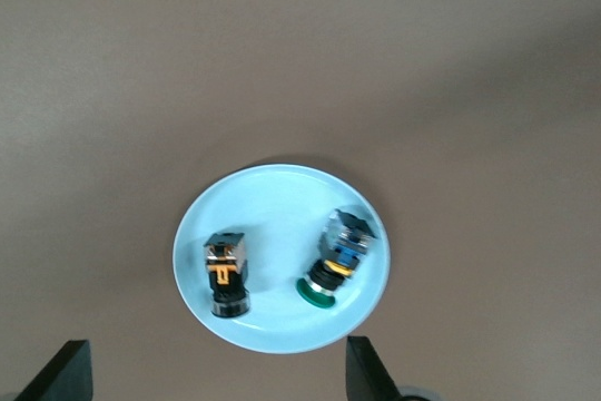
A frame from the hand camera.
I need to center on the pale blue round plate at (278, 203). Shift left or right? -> right
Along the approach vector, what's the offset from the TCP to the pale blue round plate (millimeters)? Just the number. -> 211
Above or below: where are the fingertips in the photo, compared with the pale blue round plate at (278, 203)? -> below
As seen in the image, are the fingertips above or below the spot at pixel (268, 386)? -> above
